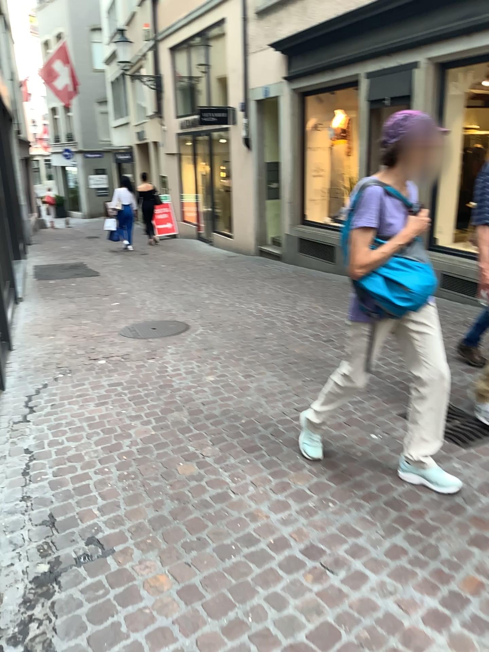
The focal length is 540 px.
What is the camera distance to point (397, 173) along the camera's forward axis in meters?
2.22

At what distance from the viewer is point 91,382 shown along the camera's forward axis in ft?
13.0

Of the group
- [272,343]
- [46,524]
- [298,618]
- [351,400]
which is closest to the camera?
[298,618]

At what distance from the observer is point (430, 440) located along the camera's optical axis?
2520 mm

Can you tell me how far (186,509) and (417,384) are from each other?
1.19 metres

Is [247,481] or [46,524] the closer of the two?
[46,524]

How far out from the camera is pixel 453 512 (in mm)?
2324

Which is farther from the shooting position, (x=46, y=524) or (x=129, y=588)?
(x=46, y=524)

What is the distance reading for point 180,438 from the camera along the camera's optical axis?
3.08 meters

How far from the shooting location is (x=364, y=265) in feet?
7.45

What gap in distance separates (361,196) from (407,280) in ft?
1.31

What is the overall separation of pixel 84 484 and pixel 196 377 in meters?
1.49

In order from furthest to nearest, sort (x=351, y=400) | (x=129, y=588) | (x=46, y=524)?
(x=351, y=400), (x=46, y=524), (x=129, y=588)

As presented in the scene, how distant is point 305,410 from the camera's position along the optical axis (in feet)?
9.83

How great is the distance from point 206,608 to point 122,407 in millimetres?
1849

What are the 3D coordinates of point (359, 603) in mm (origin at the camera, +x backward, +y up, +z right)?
(-1843, -967, 393)

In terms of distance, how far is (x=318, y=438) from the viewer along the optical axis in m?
2.89

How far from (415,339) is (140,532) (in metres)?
1.46

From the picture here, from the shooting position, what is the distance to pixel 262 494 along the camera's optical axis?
2.51 m

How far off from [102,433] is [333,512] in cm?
147

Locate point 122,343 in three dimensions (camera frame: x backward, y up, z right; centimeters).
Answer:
(-485, -22, -108)

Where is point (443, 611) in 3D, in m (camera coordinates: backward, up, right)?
(-1.80, -0.97, 0.66)
